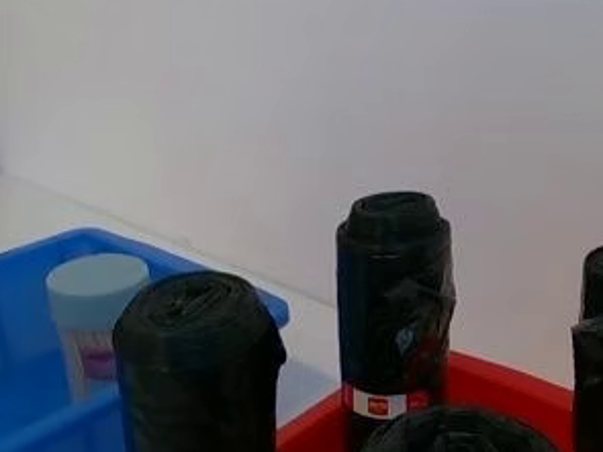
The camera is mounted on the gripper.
Checking: how far is point <78, 189> from my camera right now? Measure in m. A rough figure will do. Digits only.
0.75
What depth does the camera see point <254, 436> at? Measure in m. A rough figure will do. Digits only.
0.21
what depth is point <387, 41> at
Measure in m. A rough figure will do. Digits only.
0.46
Depth estimate for point <258, 311>, please. Measure in m. A rough figure will do. Digits only.
0.21
Depth of point <146, 391> from the viewer? Measure in m. A rough figure will do. Digits only.
0.20
Tell me the distance from the camera to point <154, 21>. Measure in m. A rough figure will do. Digits only.
0.60
How much distance lies between point <146, 391> and point <254, 436>, point to point? Measure in m. A rough figure will do. Digits only.
0.03
How far away does point <479, 442> sit from the point where this was shot? Measure in m. A rough figure will do. Digits only.
0.16
